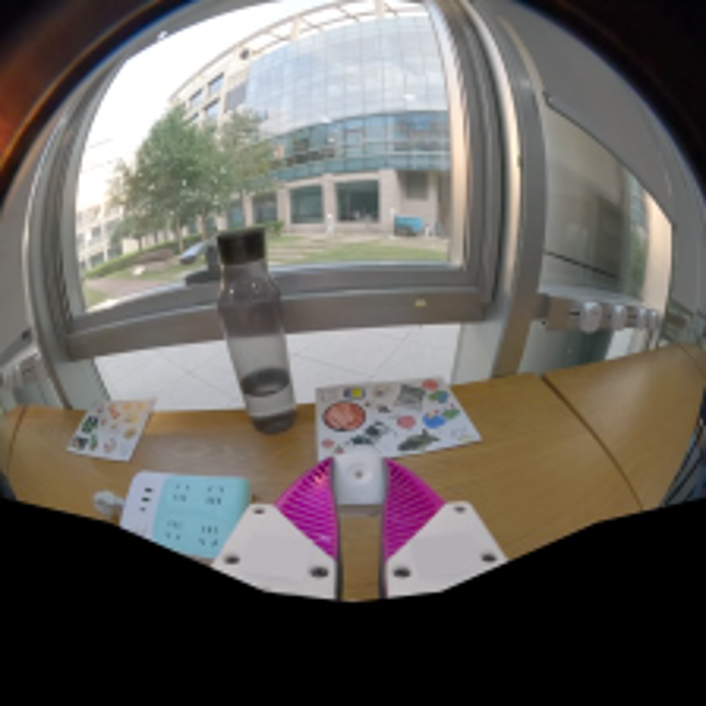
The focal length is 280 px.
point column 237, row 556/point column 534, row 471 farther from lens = point column 534, row 471
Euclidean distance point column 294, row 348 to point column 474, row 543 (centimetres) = 266.3
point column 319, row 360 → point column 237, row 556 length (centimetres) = 236.5
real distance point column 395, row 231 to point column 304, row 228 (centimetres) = 14.7
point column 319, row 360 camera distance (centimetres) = 241.5
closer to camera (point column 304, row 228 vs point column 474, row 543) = point column 474, row 543
